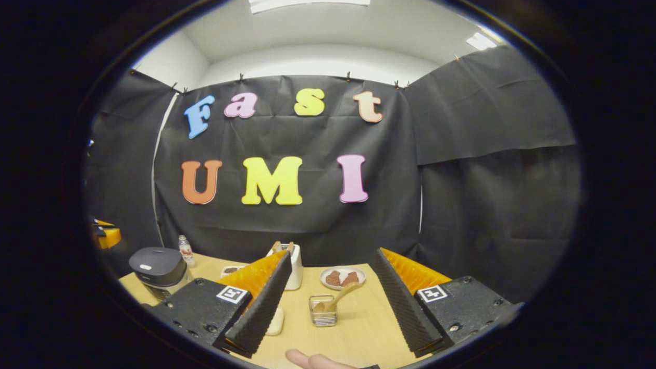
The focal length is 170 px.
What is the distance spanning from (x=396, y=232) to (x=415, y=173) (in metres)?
0.440

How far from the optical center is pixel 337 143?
3.251 ft

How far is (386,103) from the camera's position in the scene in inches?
42.86

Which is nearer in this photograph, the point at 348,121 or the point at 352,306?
the point at 352,306

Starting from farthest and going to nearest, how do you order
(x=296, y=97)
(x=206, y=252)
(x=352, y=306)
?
(x=296, y=97), (x=206, y=252), (x=352, y=306)

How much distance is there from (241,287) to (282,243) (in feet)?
2.876

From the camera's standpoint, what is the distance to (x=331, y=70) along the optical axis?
114.5cm

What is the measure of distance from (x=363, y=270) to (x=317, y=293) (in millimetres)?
285

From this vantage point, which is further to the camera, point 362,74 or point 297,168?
point 362,74

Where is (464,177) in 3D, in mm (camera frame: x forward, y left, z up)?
(642, -692, 42)

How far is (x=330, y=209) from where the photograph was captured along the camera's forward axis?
0.919m

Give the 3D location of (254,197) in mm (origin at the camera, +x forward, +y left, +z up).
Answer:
(897, 426, -82)

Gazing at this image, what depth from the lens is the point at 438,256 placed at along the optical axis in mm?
736

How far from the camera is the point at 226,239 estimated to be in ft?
2.712

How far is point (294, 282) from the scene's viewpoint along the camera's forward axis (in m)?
0.545

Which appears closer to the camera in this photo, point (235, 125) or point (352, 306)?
point (352, 306)

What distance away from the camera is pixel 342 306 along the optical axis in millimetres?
437

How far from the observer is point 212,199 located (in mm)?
832

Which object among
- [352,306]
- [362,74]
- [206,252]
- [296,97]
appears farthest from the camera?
[362,74]

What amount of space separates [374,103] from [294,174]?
821mm

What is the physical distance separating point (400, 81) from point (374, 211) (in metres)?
1.385

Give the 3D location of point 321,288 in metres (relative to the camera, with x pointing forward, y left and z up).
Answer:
(0.562, 0.027, -0.484)

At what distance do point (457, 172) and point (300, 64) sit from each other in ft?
4.910
